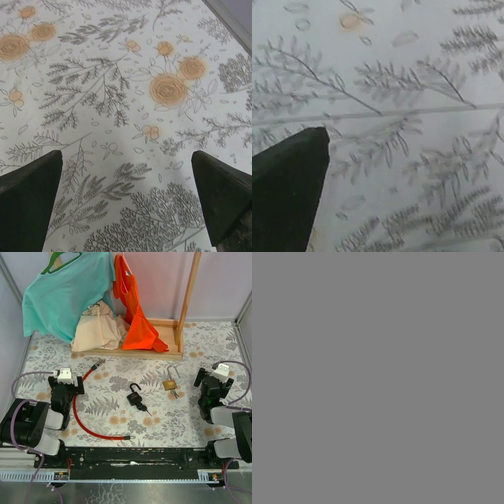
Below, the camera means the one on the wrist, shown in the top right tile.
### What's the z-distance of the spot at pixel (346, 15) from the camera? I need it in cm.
23.8 centimetres from the camera.

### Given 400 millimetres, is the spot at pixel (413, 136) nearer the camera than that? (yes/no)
yes

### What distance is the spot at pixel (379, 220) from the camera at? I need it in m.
Close to 0.196 metres.

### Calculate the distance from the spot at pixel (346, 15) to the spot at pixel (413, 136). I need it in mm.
Estimated: 71 millimetres.

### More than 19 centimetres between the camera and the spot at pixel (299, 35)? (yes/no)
yes

